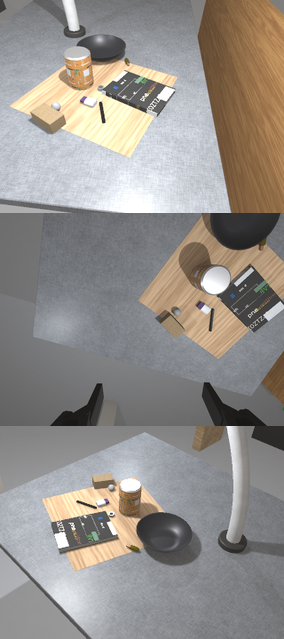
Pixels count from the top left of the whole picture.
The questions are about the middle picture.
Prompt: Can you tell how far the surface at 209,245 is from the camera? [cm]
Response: 46.5cm or so.

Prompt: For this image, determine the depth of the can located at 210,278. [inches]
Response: 15.4in or so.

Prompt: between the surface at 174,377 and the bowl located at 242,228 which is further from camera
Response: That would be the surface at 174,377.

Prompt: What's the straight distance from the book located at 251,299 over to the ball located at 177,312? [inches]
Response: I get 9.4in.

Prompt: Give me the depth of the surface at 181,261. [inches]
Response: It's 18.9in away.

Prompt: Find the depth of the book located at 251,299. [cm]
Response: Close to 50.3cm.

